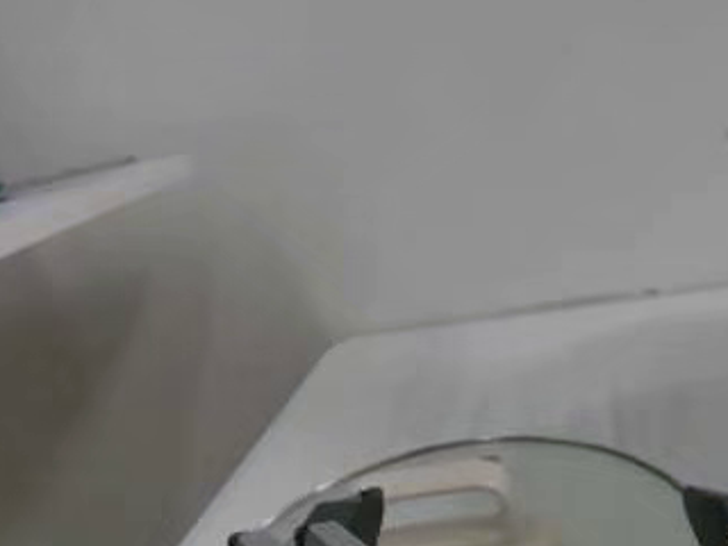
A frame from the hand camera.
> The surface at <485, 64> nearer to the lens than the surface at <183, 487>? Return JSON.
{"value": true}
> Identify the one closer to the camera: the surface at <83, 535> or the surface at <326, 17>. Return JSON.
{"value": "surface at <326, 17>"}
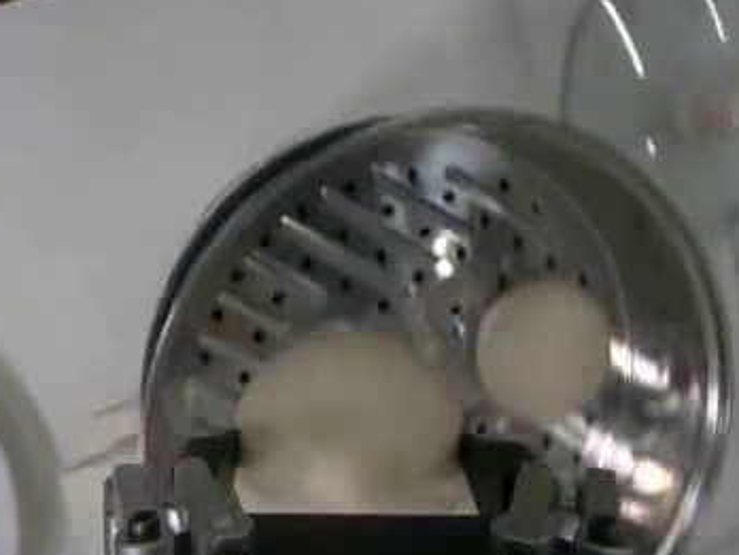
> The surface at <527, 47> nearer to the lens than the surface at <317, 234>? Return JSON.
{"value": false}
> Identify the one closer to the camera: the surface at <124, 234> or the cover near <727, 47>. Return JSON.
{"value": "surface at <124, 234>"}
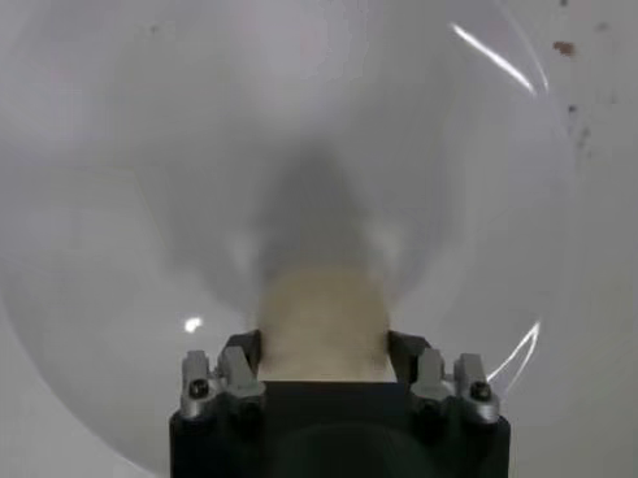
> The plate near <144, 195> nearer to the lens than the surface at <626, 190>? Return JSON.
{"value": true}
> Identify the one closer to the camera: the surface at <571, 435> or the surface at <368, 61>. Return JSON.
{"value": "surface at <368, 61>"}
